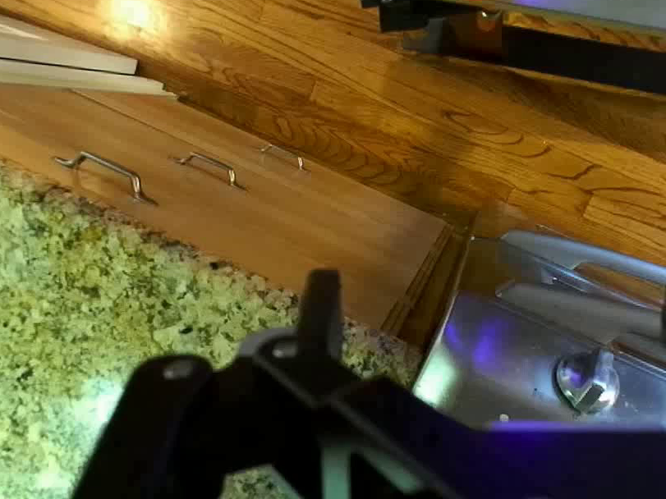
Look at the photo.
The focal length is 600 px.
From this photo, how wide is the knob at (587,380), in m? The knob at (587,380) is roughly 0.049 metres across.
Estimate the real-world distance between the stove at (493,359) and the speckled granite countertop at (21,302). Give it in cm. The segment joining the stove at (493,359) and the speckled granite countertop at (21,302) has a length of 43.1 centimetres.
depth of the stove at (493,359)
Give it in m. The stove at (493,359) sits 0.497 metres from the camera.
